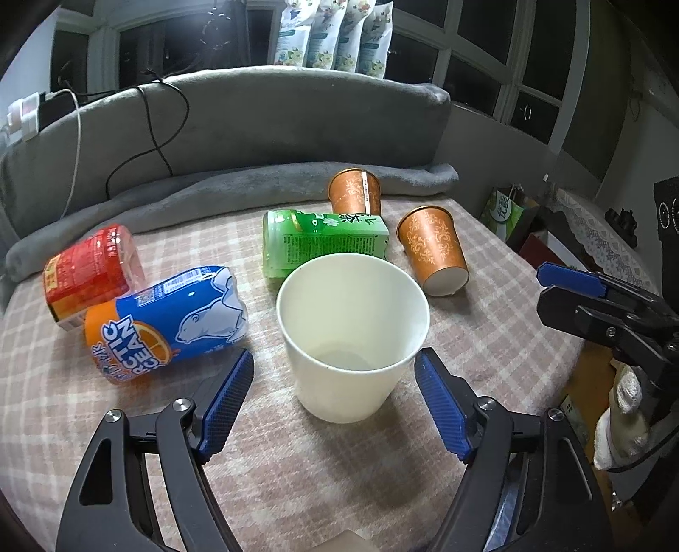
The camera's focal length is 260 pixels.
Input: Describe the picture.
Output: A robot gripper reaches towards cups and drink cans lying or standing on a checked cloth, with a grey padded backrest and windows behind.
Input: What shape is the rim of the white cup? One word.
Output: Round
Input: Depth to point (212,423), please. (Unit: inches) Just the number.
Output: 2.6
Input: Does point (306,71) or the white cup at (352,336) sit farther from the camera?
Output: point (306,71)
Input: Find the depth of point (192,260). (Unit: inches) Just the number.
Output: 10.3
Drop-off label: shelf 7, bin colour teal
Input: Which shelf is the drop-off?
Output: The drop-off is shelf 7.
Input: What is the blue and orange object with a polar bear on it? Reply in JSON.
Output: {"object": "drink can"}
Input: Out of the green bottle at (323,240) and the blue-and-orange can at (166,323), which one is the farther away?
Output: green bottle
